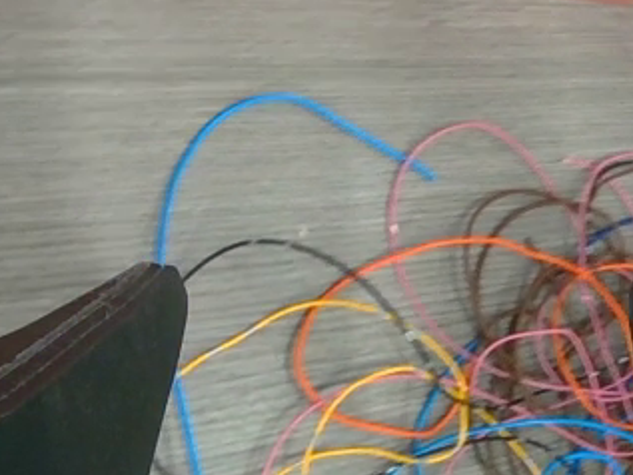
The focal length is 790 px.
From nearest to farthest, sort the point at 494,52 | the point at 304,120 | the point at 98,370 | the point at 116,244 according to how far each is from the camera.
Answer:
the point at 98,370 < the point at 116,244 < the point at 304,120 < the point at 494,52

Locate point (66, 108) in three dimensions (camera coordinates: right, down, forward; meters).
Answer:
(-0.077, -0.040, 0.255)

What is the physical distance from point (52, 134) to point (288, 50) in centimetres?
8.2

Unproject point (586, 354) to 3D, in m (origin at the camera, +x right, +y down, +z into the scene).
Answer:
(0.107, 0.046, 0.302)

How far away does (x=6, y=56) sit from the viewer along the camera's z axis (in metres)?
0.250

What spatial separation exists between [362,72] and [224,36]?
0.166ft

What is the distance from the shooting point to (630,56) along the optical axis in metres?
0.323

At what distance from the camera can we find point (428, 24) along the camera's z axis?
294 millimetres

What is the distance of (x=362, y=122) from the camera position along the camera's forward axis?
11.18 inches

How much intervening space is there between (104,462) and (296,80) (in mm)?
182

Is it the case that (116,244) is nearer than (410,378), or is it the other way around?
(116,244)

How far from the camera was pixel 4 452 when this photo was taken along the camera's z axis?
9.2 centimetres

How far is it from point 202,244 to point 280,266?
0.089 ft

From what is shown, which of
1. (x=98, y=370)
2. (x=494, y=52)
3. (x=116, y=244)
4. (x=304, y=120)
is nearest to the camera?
(x=98, y=370)

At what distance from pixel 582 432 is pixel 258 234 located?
142 mm

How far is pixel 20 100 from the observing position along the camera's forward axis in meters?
0.251

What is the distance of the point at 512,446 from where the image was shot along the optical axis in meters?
0.290

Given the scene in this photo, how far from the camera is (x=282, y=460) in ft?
0.883

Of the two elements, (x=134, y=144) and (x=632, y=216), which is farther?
(x=632, y=216)

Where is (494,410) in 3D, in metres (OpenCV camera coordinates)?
(0.064, 0.062, 0.280)

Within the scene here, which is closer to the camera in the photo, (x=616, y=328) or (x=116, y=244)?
(x=116, y=244)

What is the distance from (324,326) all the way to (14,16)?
0.139 m

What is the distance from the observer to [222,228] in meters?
0.267
